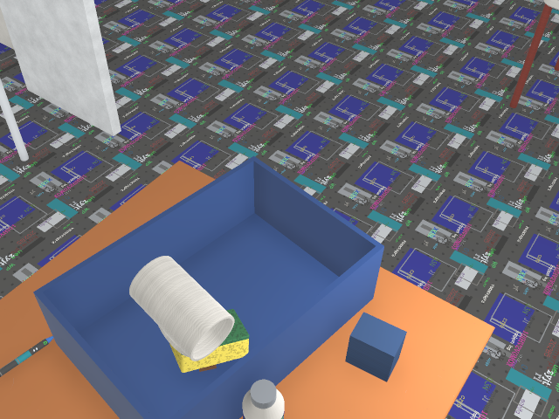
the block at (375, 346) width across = 66 mm
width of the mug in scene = 66 mm
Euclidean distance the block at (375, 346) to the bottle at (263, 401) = 174 mm
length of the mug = 130 mm
